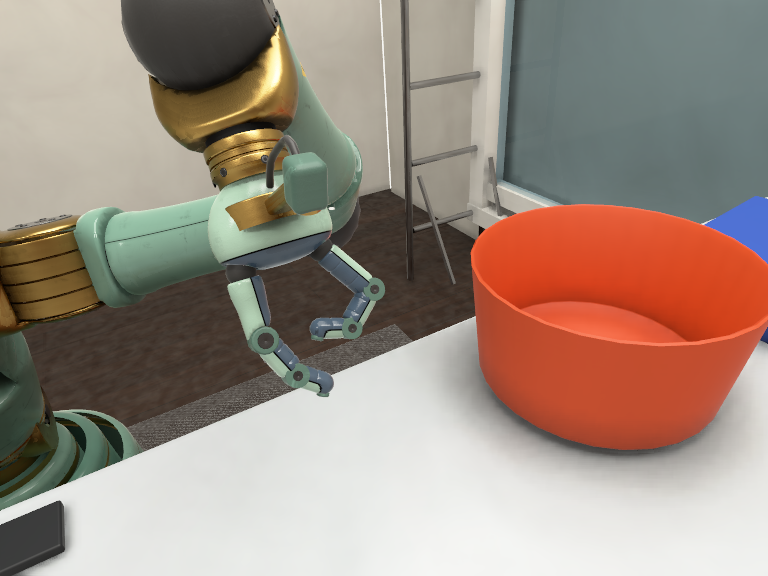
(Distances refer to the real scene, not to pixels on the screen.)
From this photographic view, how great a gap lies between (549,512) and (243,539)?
0.198 m

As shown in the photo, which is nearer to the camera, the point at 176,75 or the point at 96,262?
the point at 176,75

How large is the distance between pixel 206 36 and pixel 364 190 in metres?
2.709

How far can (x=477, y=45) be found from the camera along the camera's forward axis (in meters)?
1.757

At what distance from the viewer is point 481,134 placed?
6.170 ft

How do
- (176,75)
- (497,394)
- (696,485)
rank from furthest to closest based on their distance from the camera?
(497,394)
(696,485)
(176,75)

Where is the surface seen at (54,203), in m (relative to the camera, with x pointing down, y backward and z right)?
(-0.356, -2.152, -1.388)

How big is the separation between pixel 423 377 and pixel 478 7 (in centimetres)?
163.2

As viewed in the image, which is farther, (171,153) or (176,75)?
(171,153)

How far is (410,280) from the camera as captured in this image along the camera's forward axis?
6.708 feet

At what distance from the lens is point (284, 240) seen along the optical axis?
0.745 ft

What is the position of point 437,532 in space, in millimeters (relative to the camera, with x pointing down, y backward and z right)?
(155, -323, 34)

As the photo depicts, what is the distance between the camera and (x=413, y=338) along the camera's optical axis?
5.704 ft

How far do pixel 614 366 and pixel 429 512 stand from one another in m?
0.151

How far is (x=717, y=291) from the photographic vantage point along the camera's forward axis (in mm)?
414

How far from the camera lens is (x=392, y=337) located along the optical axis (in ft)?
5.678

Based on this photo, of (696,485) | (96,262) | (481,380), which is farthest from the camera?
(96,262)

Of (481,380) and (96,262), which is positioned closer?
(481,380)

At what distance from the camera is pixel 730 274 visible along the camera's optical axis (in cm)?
40.0

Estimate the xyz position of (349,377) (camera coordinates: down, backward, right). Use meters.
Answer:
(0.079, -0.453, -0.031)

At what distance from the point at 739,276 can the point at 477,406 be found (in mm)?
224

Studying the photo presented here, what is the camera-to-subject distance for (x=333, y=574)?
30.4 cm

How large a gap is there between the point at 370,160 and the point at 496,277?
2455 millimetres
